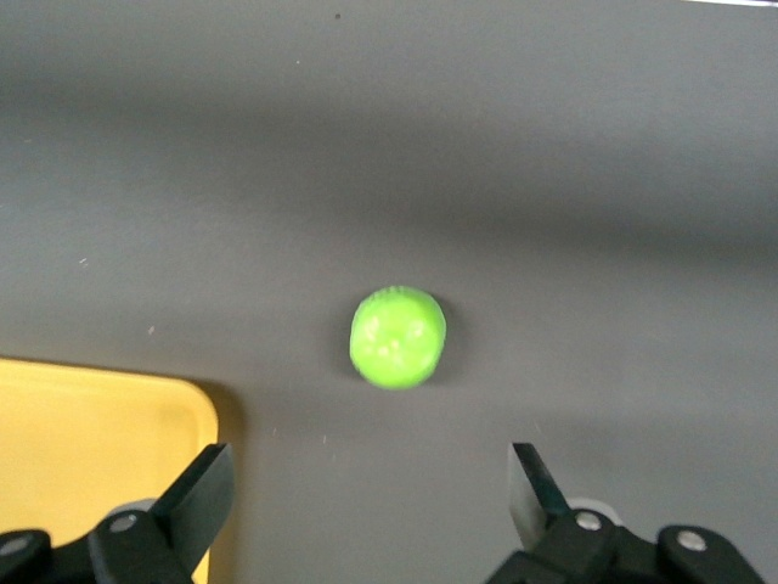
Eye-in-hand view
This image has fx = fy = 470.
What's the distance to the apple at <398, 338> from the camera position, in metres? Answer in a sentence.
In camera coordinates, the apple at <398, 338> has a depth of 0.309 metres.
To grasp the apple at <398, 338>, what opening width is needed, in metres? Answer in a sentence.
The apple at <398, 338> measures 0.065 metres across.
